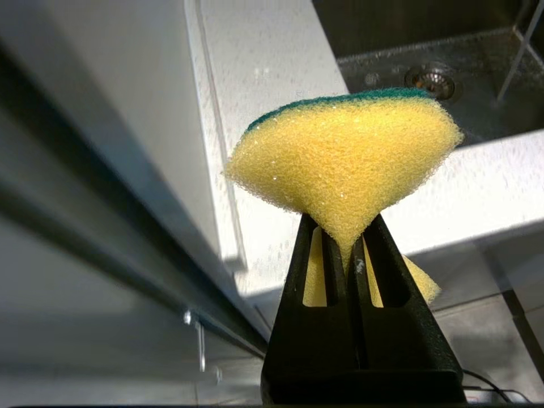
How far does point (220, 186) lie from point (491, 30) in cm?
72.3

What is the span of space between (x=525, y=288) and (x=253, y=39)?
37.18 inches

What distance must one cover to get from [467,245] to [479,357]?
872 millimetres

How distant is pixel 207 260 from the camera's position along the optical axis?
10.97 inches

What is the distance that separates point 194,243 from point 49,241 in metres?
0.10

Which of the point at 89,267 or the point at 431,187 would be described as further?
the point at 431,187

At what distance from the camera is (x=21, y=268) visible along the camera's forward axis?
147 mm

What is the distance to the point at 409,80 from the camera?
693 mm

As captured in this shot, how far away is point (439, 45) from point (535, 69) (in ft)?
0.64

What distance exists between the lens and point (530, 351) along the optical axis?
96.1 centimetres

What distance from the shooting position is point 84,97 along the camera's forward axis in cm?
13.3

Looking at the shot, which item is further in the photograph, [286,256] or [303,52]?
[303,52]

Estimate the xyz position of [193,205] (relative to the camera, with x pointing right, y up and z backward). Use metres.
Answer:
(-0.048, -0.001, -0.237)

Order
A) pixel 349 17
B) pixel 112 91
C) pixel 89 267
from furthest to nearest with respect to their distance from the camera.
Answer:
pixel 349 17
pixel 89 267
pixel 112 91

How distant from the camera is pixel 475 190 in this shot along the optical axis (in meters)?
0.34

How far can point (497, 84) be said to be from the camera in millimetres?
673

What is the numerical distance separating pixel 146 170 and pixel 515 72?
77.8 cm

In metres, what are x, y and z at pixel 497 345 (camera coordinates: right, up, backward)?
(0.660, -0.416, -1.008)

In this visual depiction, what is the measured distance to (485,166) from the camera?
35.3 cm

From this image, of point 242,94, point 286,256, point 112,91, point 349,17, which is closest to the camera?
point 112,91

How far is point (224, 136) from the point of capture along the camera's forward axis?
402 millimetres

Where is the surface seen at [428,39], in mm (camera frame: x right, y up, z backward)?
(312, 330, -712)

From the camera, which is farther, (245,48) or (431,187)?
(245,48)
